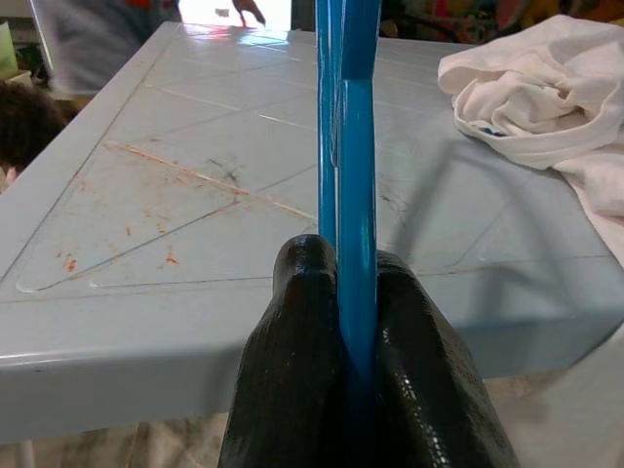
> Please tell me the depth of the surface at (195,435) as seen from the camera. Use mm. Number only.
846
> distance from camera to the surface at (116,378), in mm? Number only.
148
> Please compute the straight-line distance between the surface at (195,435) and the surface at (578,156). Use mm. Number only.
871
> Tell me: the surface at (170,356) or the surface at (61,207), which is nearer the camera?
surface at (170,356)
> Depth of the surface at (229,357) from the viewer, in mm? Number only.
147
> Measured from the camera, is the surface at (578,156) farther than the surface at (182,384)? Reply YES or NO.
YES
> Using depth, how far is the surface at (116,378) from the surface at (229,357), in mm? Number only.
43
